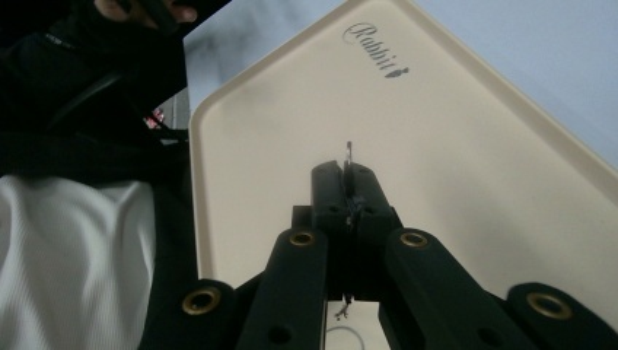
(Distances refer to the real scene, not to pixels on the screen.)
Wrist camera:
Distance (point (296, 48), point (423, 43)): 14 centimetres.
point (554, 29) to point (214, 98) dist: 33 centimetres.
farther from viewpoint point (368, 245) vs point (137, 41): Point (137, 41).
